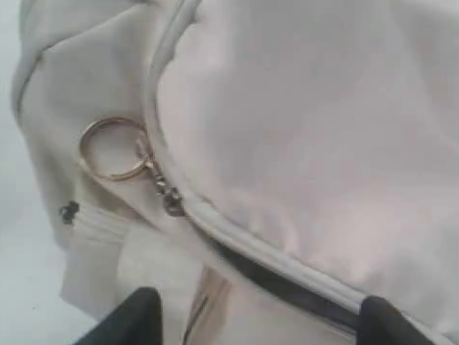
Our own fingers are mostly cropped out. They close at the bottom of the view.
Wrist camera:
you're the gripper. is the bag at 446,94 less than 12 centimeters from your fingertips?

no

